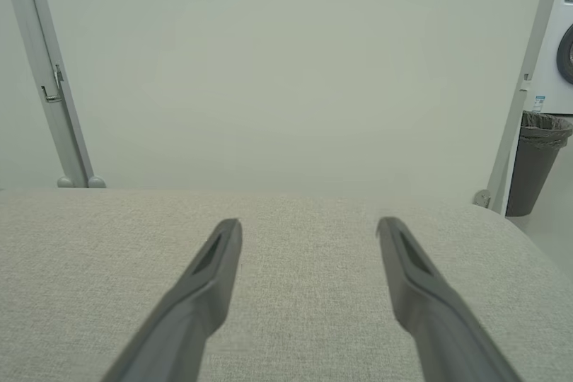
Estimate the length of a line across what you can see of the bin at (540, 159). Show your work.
True size ≈ 32.9 cm
Edge pixels: (533, 208), (548, 115)
Size in pixels = √((548 - 533)² + (208 - 115)²) = 94 px
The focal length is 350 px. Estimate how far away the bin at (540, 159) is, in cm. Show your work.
Depth = focal length × true size / size in pixels = 350 × 32.9 / 94 = 122.5 cm
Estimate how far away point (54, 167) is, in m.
0.80
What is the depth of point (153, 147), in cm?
78.1
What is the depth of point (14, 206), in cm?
42.8
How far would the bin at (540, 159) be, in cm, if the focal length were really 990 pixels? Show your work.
Depth = focal length × true size / size in pixels = 990 × 32.9 / 94 = 346.5 cm
